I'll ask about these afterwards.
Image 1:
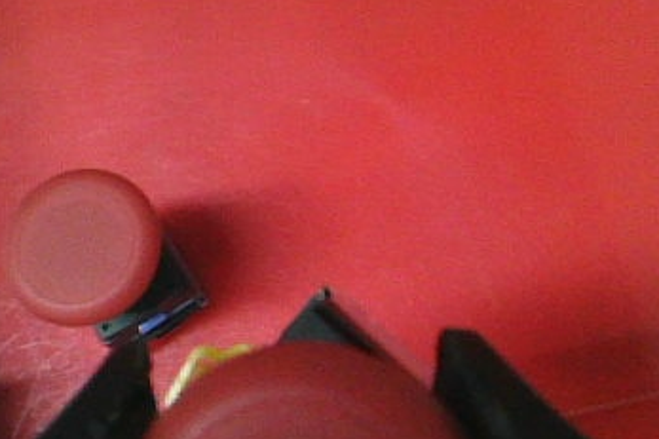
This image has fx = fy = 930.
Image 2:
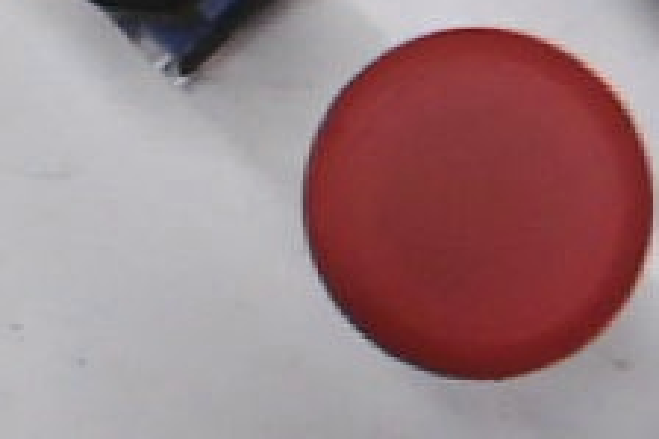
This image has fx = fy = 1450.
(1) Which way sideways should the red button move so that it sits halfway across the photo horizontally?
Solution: Left
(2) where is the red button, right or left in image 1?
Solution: Left
